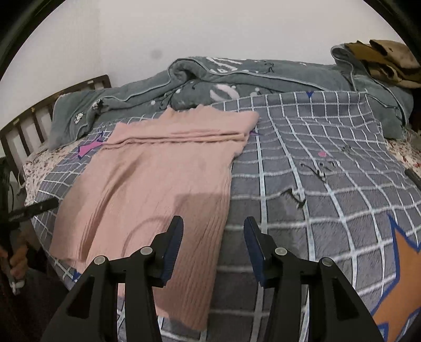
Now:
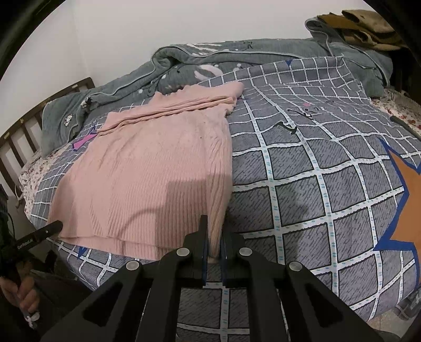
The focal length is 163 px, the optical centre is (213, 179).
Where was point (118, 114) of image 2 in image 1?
[126, 127]
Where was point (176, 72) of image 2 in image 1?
[191, 88]
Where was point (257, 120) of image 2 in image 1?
[265, 177]
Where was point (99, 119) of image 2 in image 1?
[108, 125]
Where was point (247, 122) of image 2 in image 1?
[254, 177]
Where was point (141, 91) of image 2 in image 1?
[153, 102]
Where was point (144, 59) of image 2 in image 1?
[162, 65]
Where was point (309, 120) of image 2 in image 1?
[321, 183]
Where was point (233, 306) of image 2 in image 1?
out of view
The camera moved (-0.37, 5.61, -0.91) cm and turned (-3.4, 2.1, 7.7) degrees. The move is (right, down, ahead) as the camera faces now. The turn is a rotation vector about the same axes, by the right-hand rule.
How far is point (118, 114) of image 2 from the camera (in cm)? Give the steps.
Match in image 1: (126, 127)
Lens distortion: too large to triangulate
Depth: about 38.9 cm
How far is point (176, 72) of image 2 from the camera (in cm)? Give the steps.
Match in image 1: (191, 88)
Lens distortion: too large to triangulate
Depth: about 46.7 cm
